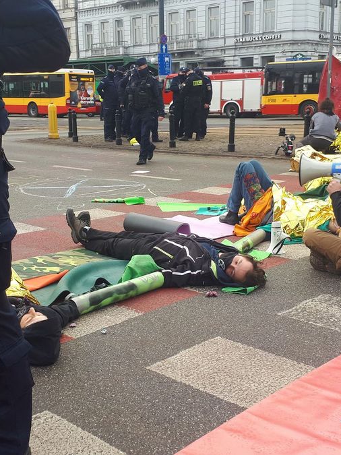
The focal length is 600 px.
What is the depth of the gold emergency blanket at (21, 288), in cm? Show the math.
Endpoints: (12, 268), (38, 304)
Physical size ≈ 27.7 cm
Apparent size = √((38 - 12)² + (304 - 268)²) = 44 px
Distance = focal length × physical size / apparent size = 600 × 27.7 / 44 = 377.7 cm
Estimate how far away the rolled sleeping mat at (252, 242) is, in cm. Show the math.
Endpoints: (238, 249), (265, 231)
Physical size ≈ 32.2 cm
Apparent size = √((265 - 238)² + (249 - 231)²) = 32 px
Distance = focal length × physical size / apparent size = 600 × 32.2 / 32 = 603.8 cm
